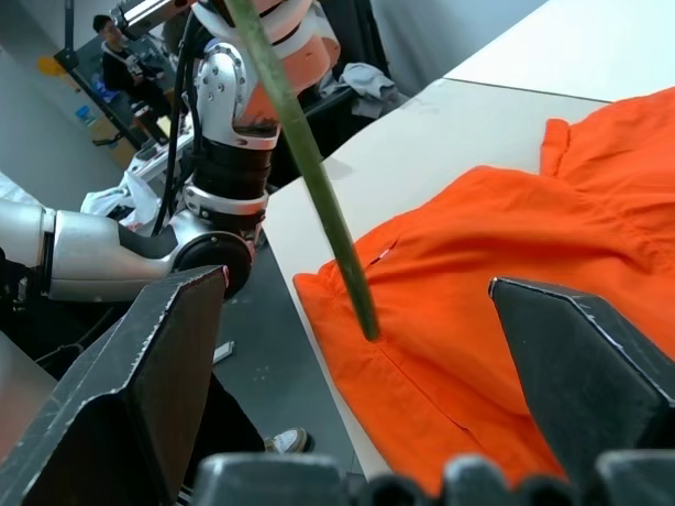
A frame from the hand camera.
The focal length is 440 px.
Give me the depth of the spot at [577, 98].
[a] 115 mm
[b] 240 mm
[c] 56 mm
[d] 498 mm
d
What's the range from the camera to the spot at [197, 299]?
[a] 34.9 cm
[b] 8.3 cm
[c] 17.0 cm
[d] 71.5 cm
b
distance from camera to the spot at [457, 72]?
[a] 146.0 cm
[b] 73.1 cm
b
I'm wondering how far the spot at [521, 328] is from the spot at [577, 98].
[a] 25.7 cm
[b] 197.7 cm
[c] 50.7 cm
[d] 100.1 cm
c
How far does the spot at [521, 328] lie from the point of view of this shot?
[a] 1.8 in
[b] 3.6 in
b
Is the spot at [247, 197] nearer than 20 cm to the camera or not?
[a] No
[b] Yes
a
